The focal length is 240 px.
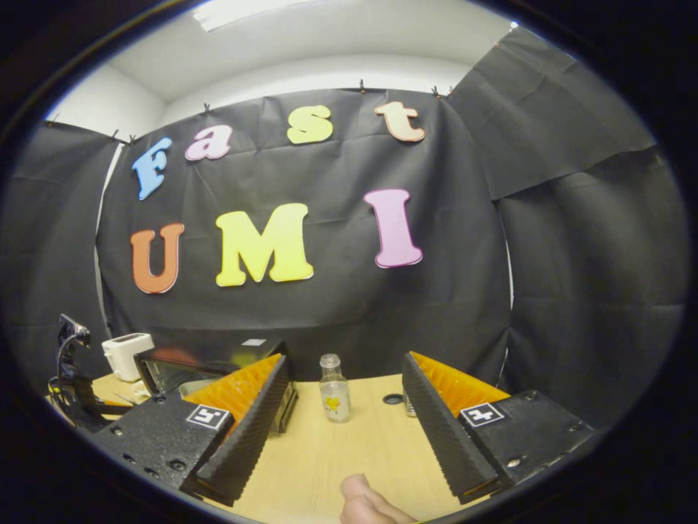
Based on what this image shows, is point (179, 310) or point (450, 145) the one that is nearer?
point (179, 310)

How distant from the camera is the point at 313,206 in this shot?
798mm

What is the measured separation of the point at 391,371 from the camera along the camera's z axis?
73.5cm

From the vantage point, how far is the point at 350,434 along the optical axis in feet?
1.176

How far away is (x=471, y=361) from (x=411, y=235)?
0.598m

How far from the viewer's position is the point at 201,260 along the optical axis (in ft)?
2.445

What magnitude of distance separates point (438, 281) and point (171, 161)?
130.2 cm

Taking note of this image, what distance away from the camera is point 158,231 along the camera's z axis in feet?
2.396

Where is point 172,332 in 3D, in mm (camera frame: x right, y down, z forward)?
(-665, 302, 657)

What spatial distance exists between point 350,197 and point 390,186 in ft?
0.520

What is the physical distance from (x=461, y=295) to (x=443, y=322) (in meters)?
0.126

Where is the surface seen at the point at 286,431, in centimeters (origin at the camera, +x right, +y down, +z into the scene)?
(-13.1, 42.1, 36.6)

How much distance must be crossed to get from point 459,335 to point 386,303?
31.8 centimetres

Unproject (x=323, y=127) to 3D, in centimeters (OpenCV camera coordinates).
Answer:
(-10.2, -65.8, 85.0)

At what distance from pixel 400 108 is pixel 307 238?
0.863 m

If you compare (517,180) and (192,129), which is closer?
(517,180)

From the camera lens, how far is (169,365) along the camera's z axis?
0.348 metres

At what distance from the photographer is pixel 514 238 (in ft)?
2.305

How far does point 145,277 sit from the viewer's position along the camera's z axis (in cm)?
70.5

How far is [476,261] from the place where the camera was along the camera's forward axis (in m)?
0.774
